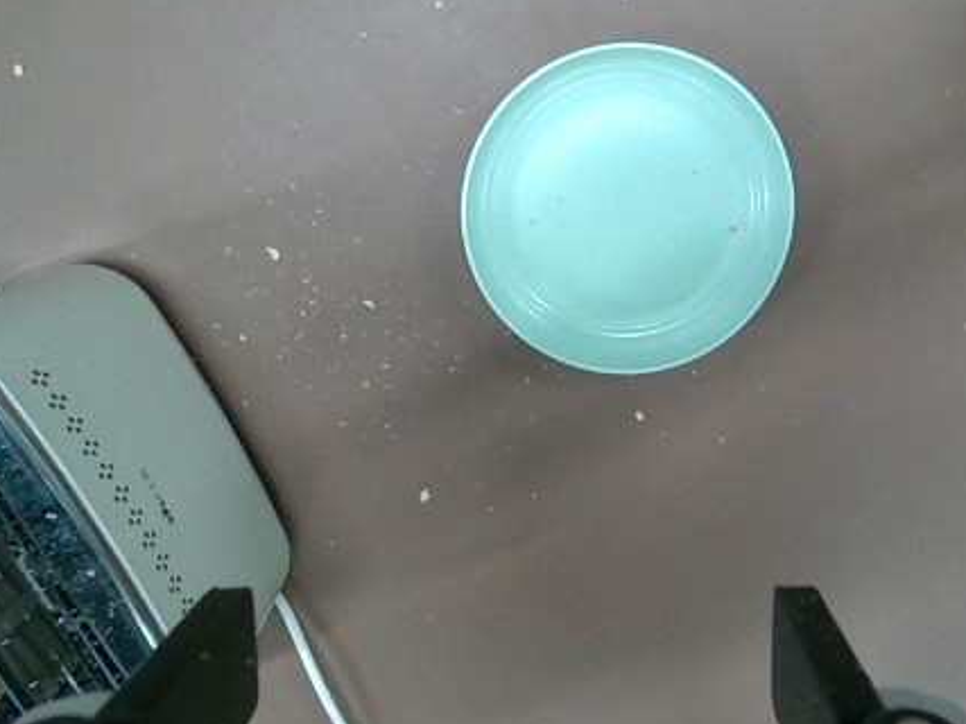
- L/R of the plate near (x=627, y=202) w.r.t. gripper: Right.
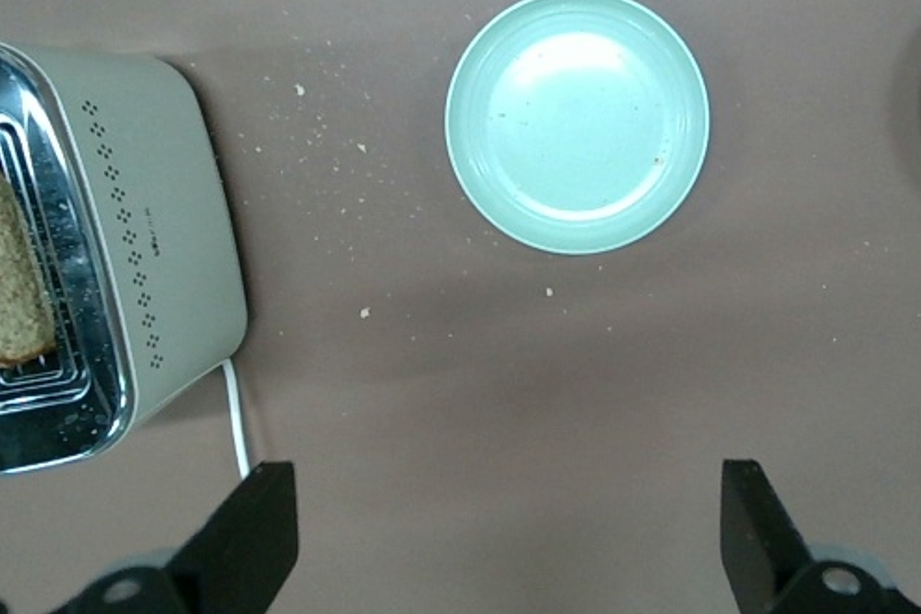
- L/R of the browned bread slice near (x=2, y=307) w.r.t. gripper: Left.
